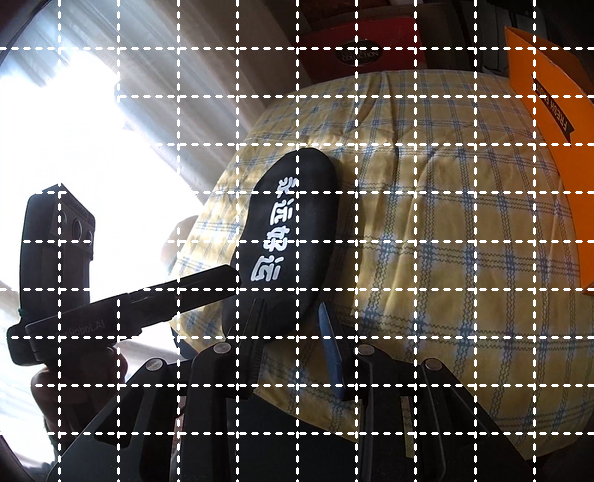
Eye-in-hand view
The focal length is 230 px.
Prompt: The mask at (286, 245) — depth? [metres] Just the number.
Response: 0.156

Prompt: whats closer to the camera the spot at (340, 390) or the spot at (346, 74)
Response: spot at (340, 390)

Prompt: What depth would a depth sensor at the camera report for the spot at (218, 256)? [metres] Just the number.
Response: 0.209

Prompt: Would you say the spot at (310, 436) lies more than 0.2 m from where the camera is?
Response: no

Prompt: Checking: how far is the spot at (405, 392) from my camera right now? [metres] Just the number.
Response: 0.064

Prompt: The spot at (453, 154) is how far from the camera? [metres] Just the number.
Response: 0.140

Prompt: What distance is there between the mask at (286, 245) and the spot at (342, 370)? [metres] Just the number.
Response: 0.099

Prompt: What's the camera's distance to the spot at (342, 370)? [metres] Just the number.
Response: 0.071

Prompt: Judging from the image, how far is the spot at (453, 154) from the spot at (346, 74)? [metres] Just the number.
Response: 0.476

